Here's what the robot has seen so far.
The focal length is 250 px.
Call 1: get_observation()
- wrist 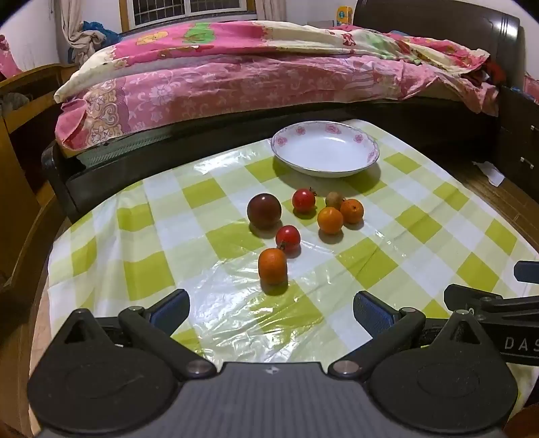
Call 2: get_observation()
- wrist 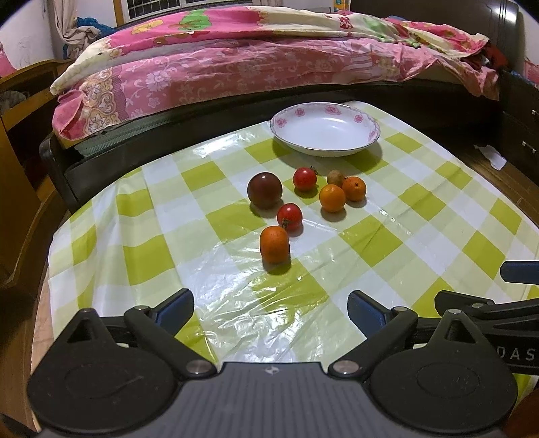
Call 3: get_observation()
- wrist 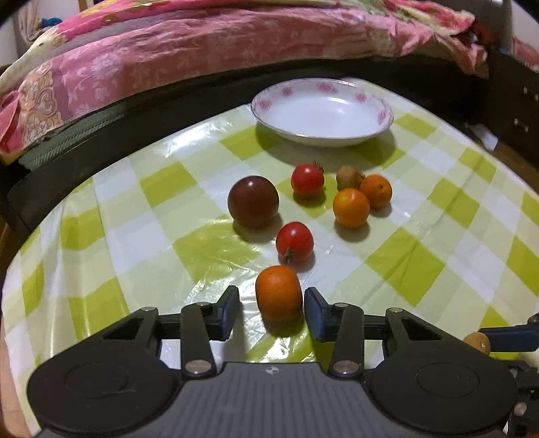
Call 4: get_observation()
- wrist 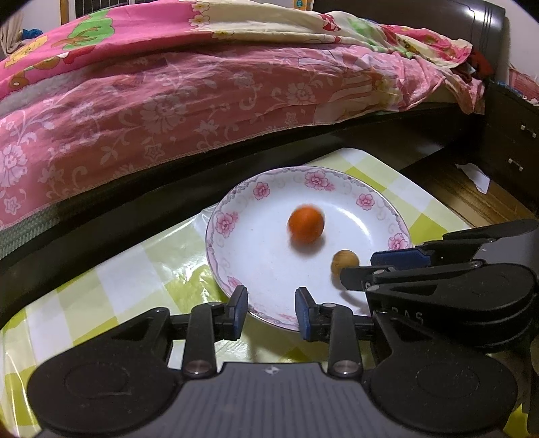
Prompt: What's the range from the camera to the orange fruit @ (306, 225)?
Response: 22.3 centimetres

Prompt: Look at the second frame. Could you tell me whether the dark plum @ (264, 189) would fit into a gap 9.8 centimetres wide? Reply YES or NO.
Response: YES

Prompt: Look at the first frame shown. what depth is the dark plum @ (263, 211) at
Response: 29.6 centimetres

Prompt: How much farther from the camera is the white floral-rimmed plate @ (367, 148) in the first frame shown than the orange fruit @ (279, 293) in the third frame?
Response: 26.2 centimetres

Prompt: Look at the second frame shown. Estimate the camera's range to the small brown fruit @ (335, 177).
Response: 31.2 centimetres

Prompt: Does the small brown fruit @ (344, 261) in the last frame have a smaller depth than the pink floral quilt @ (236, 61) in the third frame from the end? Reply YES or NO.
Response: YES

